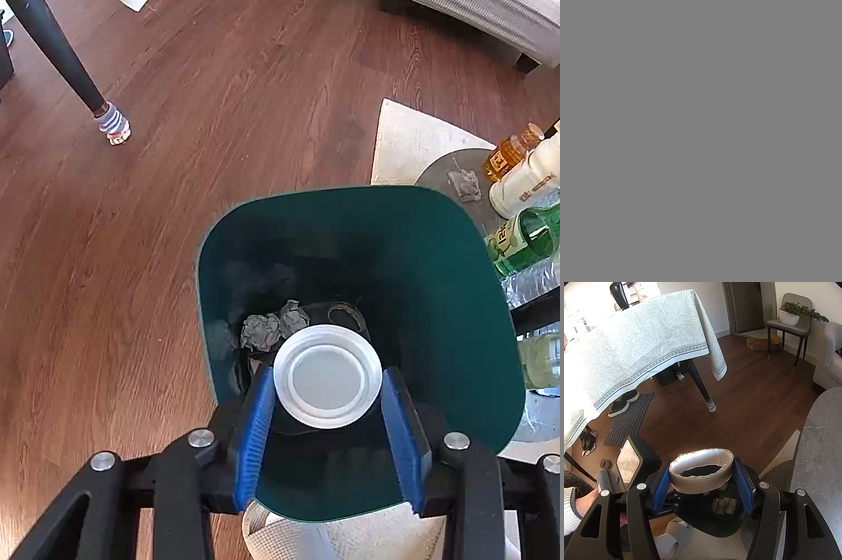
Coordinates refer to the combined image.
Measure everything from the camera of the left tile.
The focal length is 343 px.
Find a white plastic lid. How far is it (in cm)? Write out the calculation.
Position in the image: (328, 375)
Edge pixels: (289, 338), (364, 413)
Apparent span = √((364 - 289)² + (413 - 338)²) = 106 px
Physical span ≈ 4.0 cm
Depth = focal length · physical span / apparent span = 343 · 4.0 / 106 = 12.9 cm
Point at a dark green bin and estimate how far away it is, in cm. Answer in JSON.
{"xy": [448, 276], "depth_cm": 30.3}
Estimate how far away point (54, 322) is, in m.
0.41
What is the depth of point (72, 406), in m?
0.39
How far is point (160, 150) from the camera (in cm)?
53.4
